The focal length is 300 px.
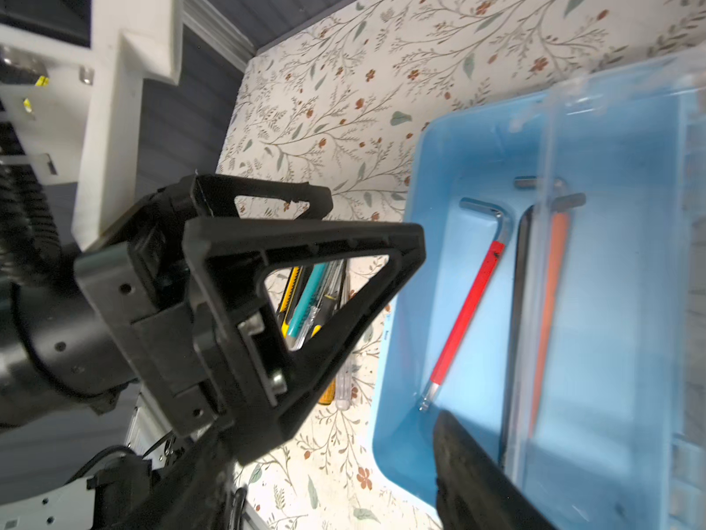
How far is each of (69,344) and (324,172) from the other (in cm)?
37.1

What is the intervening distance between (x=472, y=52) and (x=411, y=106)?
0.258ft

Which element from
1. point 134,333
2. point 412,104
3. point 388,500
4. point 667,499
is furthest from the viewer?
point 412,104

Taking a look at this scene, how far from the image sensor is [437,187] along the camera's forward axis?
0.278m

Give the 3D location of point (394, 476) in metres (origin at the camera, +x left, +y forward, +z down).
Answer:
(-0.028, 0.213, 0.139)

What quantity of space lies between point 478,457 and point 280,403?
0.053m

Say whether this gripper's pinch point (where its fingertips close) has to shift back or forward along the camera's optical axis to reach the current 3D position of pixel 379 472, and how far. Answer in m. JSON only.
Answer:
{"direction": "forward", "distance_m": 0.118}

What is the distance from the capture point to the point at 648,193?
0.710 feet

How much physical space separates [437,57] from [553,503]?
408 millimetres

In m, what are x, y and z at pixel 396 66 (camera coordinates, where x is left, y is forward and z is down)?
(-0.056, 0.389, -0.245)

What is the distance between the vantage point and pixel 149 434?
576 millimetres

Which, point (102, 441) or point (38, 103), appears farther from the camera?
point (102, 441)

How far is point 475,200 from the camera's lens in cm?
28.5

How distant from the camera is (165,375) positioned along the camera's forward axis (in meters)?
0.088

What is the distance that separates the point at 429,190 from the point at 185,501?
254 mm

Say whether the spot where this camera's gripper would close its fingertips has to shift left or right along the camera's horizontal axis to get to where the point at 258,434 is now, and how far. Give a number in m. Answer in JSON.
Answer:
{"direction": "left", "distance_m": 0.021}

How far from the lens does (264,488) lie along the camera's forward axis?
0.369 meters

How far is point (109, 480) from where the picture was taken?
0.338 m

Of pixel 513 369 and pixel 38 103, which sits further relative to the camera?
pixel 513 369

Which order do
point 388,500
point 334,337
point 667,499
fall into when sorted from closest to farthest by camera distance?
point 334,337 < point 667,499 < point 388,500

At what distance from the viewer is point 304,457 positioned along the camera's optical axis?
13.56 inches

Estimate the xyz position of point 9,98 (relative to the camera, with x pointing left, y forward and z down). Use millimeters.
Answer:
(104, 84, -48)

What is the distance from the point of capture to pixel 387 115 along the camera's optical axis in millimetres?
380

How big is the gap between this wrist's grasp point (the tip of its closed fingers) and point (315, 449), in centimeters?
28.6

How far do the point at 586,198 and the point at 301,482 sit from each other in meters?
0.381

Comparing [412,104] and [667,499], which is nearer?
[667,499]

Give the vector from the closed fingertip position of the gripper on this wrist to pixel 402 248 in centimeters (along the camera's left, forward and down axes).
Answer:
(-2.4, 1.3, -5.4)
